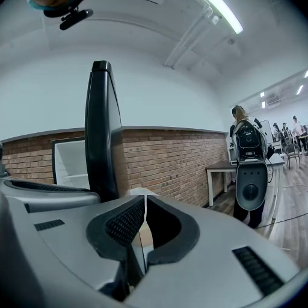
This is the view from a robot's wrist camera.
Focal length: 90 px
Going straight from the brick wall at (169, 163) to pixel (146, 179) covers 0.38 m.
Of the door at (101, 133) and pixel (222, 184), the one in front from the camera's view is the door at (101, 133).
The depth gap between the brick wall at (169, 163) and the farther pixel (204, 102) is 0.49 m.
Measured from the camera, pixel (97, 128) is 0.11 m away.
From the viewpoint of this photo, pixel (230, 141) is 2.10 m away.
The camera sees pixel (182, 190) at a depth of 1.27 m.
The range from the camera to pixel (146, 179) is 1.04 m.
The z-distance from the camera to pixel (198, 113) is 1.53 m.
